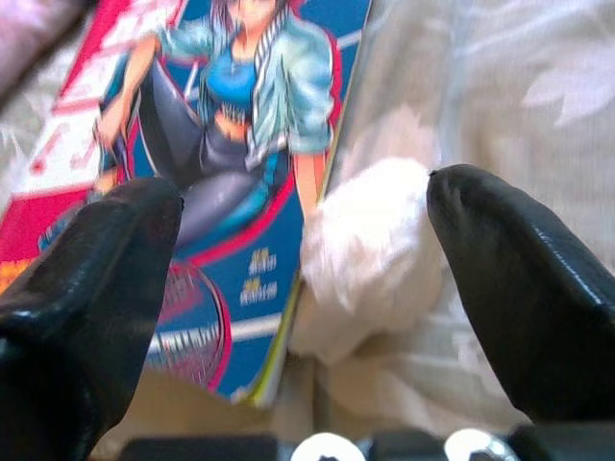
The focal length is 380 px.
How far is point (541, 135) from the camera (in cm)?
14.9
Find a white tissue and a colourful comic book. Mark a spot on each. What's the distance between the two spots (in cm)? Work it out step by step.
White tissue: at (370, 249), depth: about 10.7 cm
Colourful comic book: at (214, 96), depth: about 17.0 cm
Difference in the image plane: about 8.7 cm
Depth difference = 17.0 - 10.7 = 6.3 cm
Distance = sqrt(difference in the image plane^2 + depth difference^2) = sqrt(8.7^2 + 6.3^2) = 10.7 cm
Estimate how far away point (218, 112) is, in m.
0.17
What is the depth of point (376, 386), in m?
0.14
